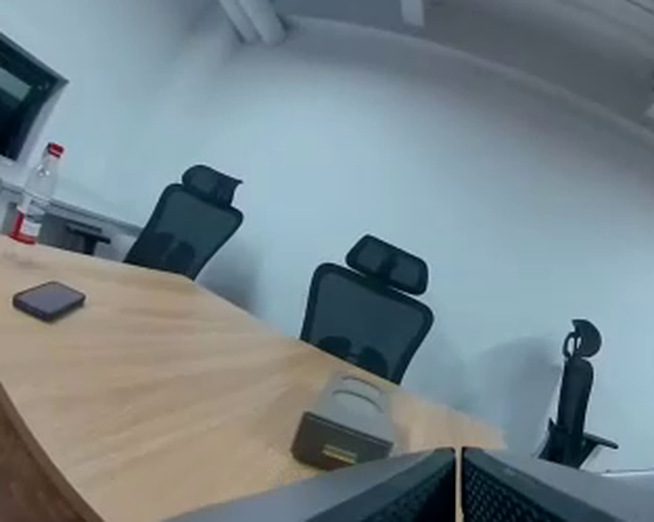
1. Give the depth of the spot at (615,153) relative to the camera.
Maybe 132.2 cm.
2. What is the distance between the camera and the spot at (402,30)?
It's roughly 190.1 cm from the lens.
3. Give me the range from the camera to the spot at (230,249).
216.1 cm or so.
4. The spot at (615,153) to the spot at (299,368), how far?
About 204.9 cm, straight-line.
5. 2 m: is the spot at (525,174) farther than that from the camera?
No.
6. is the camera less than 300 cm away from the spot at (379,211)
Yes.
